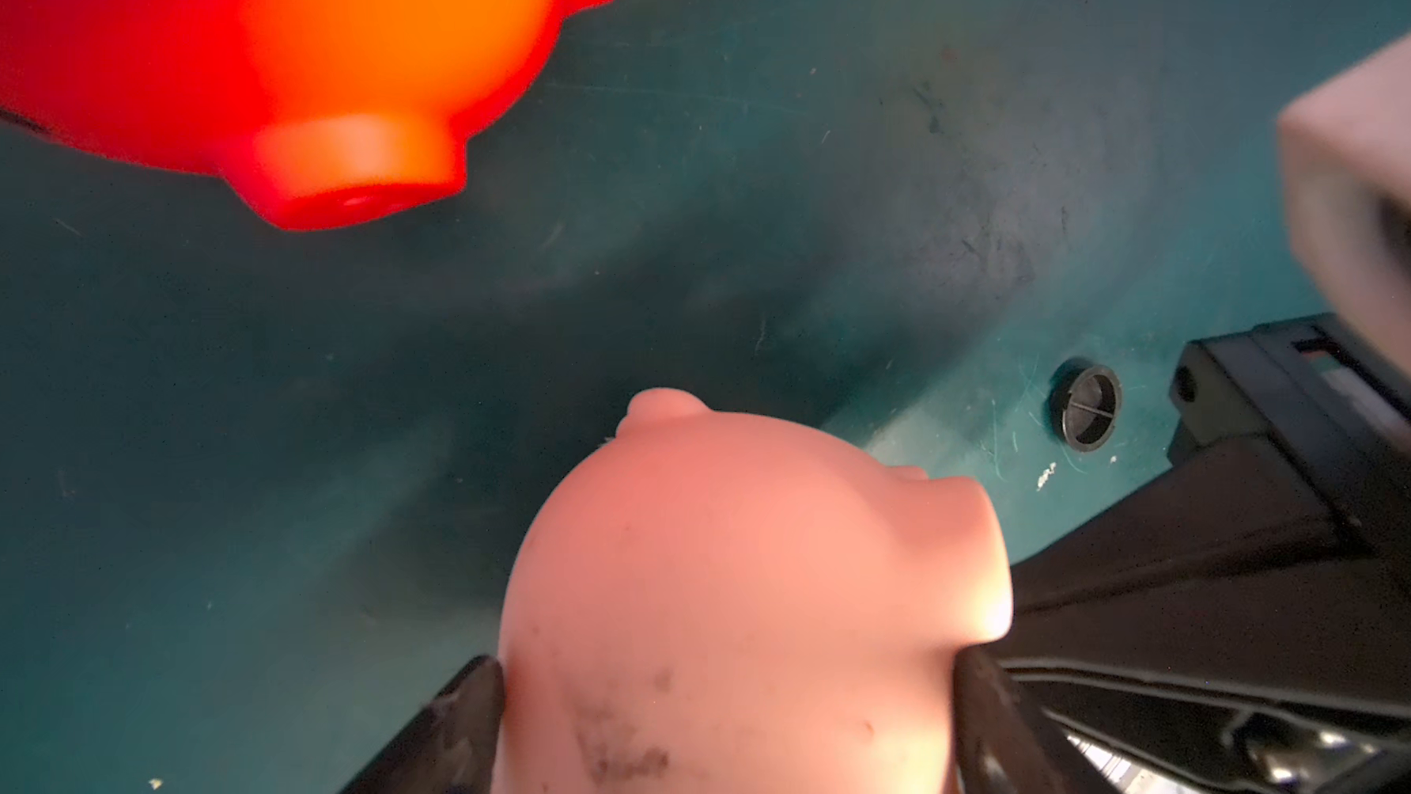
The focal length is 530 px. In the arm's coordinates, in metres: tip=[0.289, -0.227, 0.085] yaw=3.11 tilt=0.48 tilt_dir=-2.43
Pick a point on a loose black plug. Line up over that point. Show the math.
Loose black plug: pixel (1087, 408)
Going straight down, the gripper lands at: (727, 635)
Offset right in the image: about 0.184 m
Offset up in the image: about 0.004 m
Image right, in the arm's axes = (cos(yaw), sin(yaw)) = (cos(3.11), sin(3.11)) = (-1.000, 0.032)
Image up, in the arm's axes = (-sin(yaw), cos(yaw)) = (-0.032, -1.000)
Move = offset right * image right + offset up * image up = 0.184 * (-1.000, 0.032) + 0.004 * (-0.032, -1.000) = (-0.184, 0.002) m
New position = tip + move = (0.289, -0.227) + (-0.184, 0.002) = (0.105, -0.225) m
Length of the move = sqrt((-0.184)^2 + 0.002^2) = 0.184 m
Lined up already (within 0.02 m)? 0.184 >= 0.02, so no
